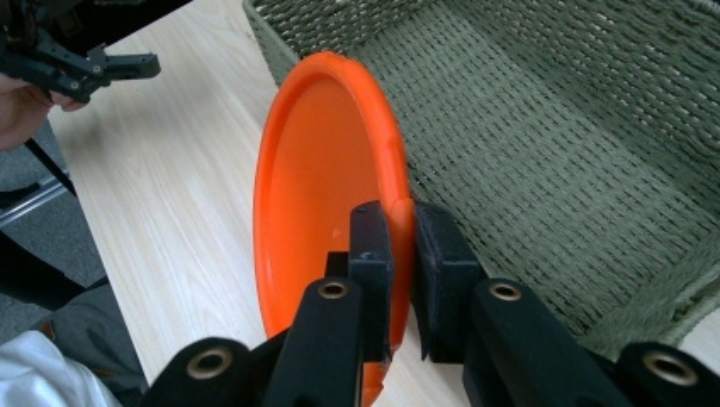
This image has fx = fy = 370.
> How far is pixel <658, 114> from where the picture was taken? No need to be exact. Tell me briefly.
The camera is 333 mm from pixel <658, 114>.
> What's the difference between how far pixel <153, 80> is and how far pixel <372, 272> is from the camera? No need to be exact. Tell me briefly.
Roughly 391 mm farther from the camera.
> What distance separates pixel <43, 170> from pixel <703, 185>? No need to be exact. Tell me briefly.
Roughly 1750 mm in a straight line.
> what is distance of pixel <444, 46> to the camera
No need to be exact. Tell me briefly.
Maybe 423 mm.
> Say the depth of pixel <517, 209>. No need to be exact. Tell me briefly.
Somewhere near 337 mm.
> Distance of pixel <372, 272> relative to pixel <444, 46>? No need to be exact. Tell me briefly.
I'd say 410 mm.
> camera to pixel <43, 170> distance pls
No need to be exact. Tell me briefly.
It's 1315 mm away.
> What is the distance between the camera and pixel <703, 185>? No need to be exact. Tell me briefly.
324 mm, roughly.
